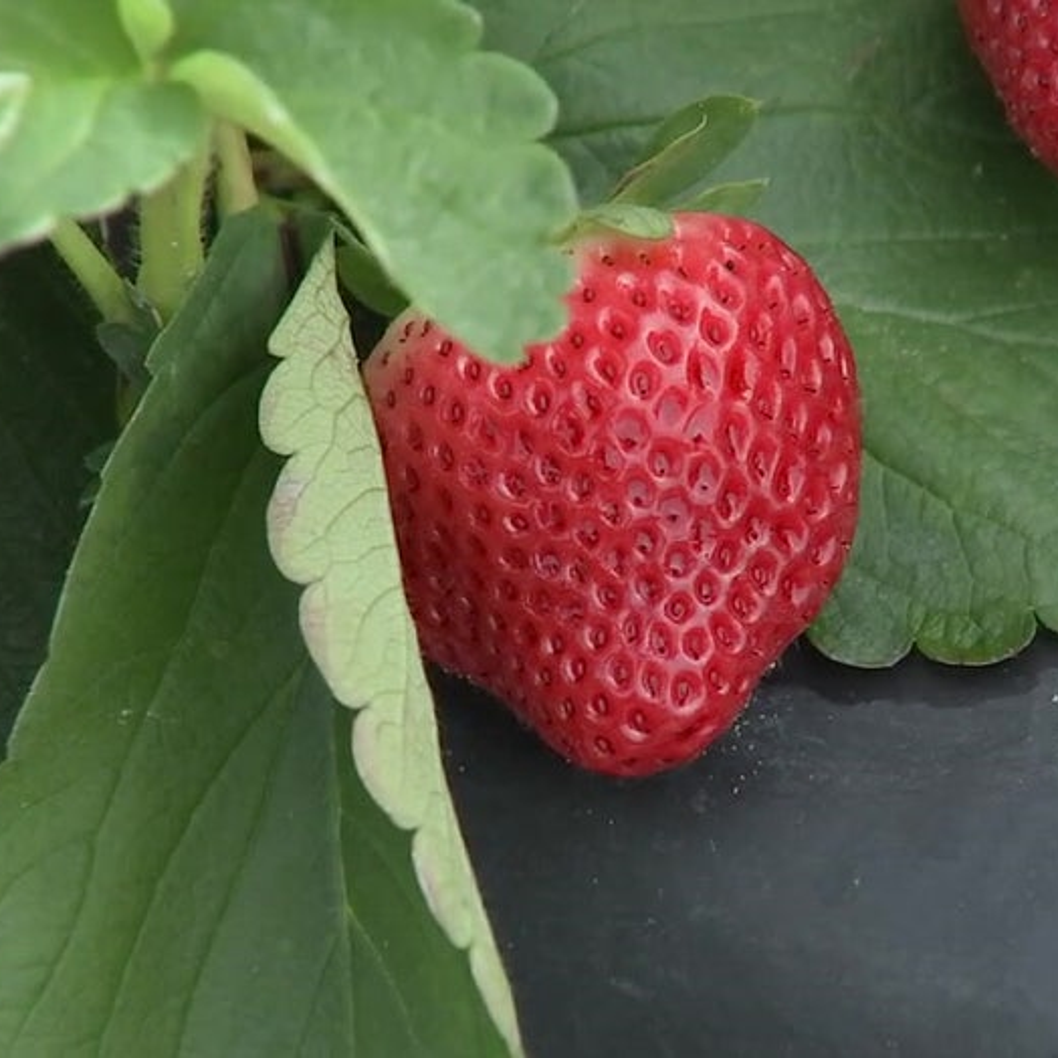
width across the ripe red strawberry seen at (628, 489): 0.040 meters.
